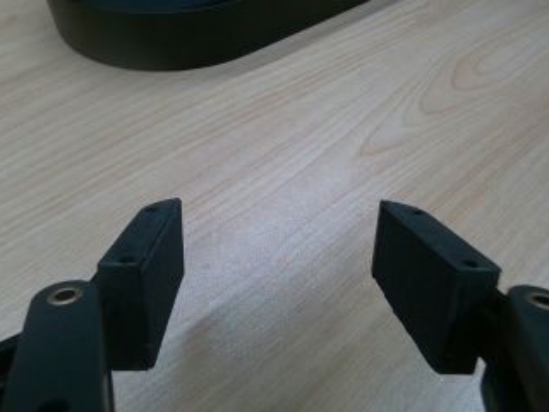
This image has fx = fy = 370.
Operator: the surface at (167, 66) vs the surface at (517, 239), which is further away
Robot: surface at (167, 66)
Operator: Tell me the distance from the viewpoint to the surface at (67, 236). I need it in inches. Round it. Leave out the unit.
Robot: 5
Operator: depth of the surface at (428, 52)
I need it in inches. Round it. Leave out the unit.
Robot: 9
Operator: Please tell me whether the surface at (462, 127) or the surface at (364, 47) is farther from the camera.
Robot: surface at (364, 47)
